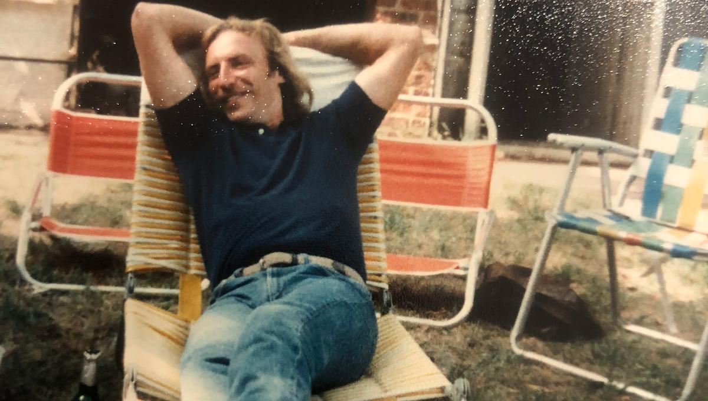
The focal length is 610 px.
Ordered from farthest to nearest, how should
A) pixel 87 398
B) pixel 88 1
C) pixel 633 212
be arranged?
pixel 633 212 → pixel 88 1 → pixel 87 398

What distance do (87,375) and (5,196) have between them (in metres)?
0.64

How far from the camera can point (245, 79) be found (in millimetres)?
1429

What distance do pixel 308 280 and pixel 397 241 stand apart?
2.90 ft

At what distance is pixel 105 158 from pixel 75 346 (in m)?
0.54

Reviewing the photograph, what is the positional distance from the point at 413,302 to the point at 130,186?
0.96 m

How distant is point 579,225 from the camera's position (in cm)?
167

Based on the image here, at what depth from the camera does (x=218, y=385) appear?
102 cm

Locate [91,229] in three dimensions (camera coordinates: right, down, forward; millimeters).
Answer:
(-762, 83, 1777)

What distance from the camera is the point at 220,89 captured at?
56.4 inches

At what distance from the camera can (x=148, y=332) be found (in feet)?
3.97

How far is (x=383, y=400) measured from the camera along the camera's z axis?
42.6 inches

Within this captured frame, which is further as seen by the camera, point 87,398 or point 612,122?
point 612,122

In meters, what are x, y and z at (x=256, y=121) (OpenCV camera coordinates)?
(-0.23, -0.19, 1.44)

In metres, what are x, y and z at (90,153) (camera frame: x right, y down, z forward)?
(-0.76, -0.14, 1.77)

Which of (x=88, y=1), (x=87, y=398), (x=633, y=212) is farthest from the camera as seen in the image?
(x=633, y=212)

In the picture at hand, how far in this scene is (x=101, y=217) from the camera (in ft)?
6.08

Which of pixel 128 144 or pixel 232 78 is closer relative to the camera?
pixel 232 78

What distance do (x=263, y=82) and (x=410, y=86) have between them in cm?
50

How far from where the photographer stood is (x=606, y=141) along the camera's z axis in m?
1.75

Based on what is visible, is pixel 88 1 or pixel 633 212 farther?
pixel 633 212

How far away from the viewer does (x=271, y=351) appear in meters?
0.96

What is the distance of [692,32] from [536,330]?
971mm
